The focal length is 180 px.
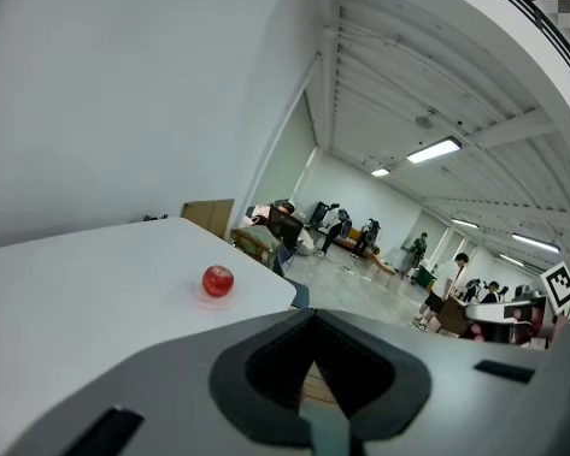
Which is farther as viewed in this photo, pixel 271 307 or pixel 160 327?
pixel 271 307

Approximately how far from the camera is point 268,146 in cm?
168.5

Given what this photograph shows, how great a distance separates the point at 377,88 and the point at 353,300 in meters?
3.215

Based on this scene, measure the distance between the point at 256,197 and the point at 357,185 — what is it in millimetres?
3072

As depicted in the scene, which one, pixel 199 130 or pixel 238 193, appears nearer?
pixel 199 130

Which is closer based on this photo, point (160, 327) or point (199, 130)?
point (160, 327)

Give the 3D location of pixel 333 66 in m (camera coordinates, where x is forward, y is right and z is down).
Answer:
(1.627, 0.491, -1.892)

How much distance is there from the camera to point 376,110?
217.8 centimetres

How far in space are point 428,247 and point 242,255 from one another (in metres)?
5.600

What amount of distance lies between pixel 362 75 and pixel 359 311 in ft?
10.957

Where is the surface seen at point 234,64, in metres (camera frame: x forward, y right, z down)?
(0.731, -0.289, -0.826)

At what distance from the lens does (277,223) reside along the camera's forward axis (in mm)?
2294

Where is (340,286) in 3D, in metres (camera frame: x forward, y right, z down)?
(3.110, 0.991, 1.092)

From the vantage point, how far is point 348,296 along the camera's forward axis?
2.875 m

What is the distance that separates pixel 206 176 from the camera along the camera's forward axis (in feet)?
3.579

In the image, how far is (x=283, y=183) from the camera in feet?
12.023

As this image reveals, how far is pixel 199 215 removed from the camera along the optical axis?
1.198m

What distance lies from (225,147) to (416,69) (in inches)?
73.26

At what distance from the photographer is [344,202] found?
4.711m

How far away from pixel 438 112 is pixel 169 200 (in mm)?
2679

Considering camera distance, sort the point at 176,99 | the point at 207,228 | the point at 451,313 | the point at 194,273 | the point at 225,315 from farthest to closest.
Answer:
the point at 451,313, the point at 207,228, the point at 176,99, the point at 194,273, the point at 225,315

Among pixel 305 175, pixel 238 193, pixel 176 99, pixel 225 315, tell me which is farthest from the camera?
pixel 305 175

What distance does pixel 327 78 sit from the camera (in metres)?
1.775
